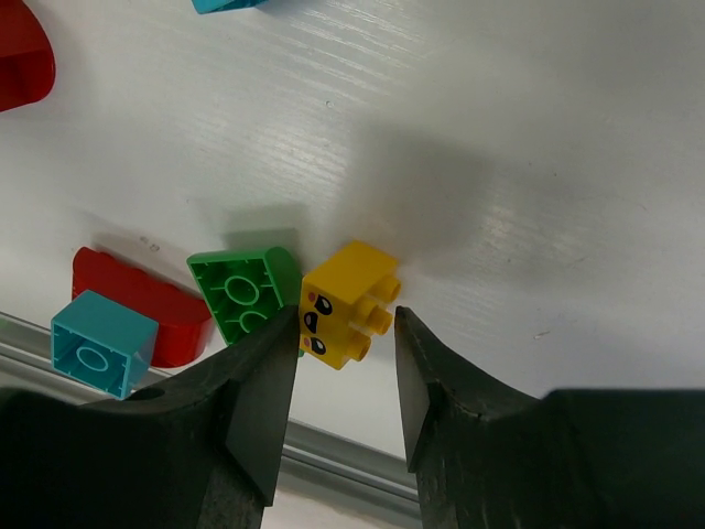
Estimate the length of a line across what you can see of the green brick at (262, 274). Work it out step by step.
Real size ≈ 3.7 cm
Edges: (205, 303), (294, 259)
Size in the image = √((294 − 205)² + (303 − 259)²) = 99 px
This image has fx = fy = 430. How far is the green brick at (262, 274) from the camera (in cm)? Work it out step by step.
Depth = focal length × real size ÷ size in the image = 430 × 3.7 ÷ 99 = 16.1 cm
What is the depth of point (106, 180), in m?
0.17
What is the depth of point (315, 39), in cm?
12.5
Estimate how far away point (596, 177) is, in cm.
13.1
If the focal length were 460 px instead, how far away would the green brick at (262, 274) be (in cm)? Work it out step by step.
Depth = focal length × real size ÷ size in the image = 460 × 3.7 ÷ 99 = 17.2 cm
